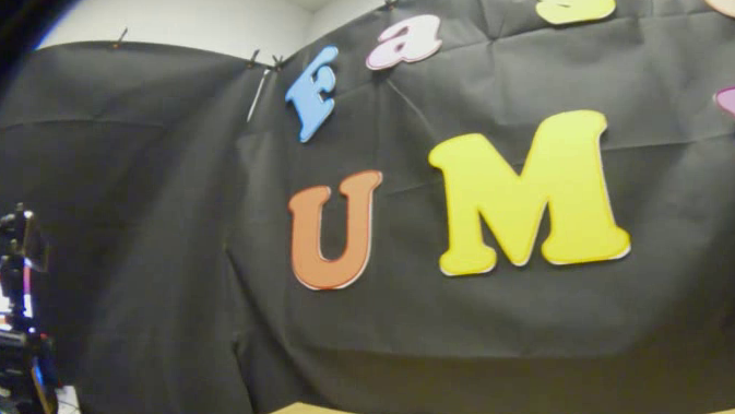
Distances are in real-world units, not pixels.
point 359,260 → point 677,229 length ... 66.5 centimetres
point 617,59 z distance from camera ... 53.9 centimetres
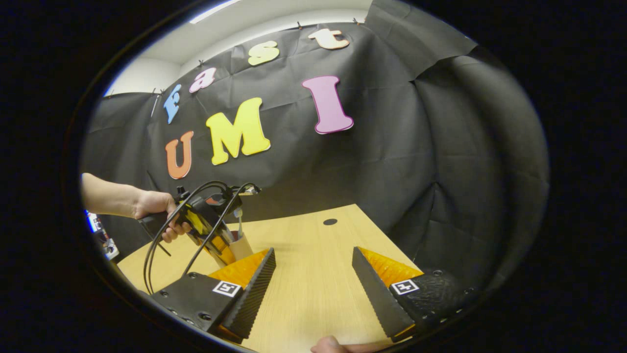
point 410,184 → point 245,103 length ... 92.4 centimetres
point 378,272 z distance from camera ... 9.0 centimetres
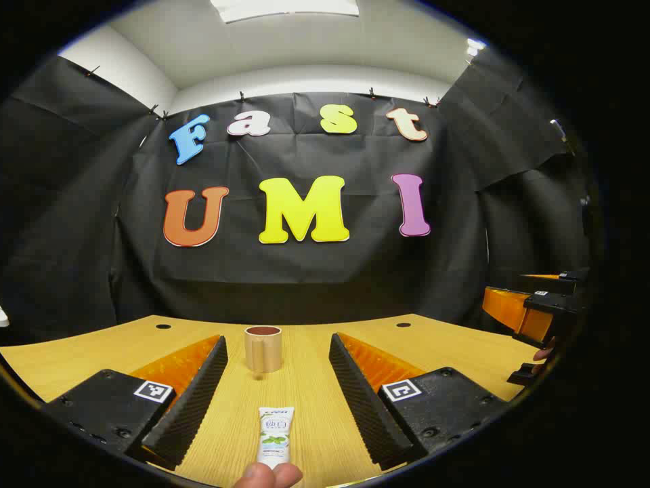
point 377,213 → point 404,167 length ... 30.6 centimetres
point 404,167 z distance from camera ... 89.0 centimetres
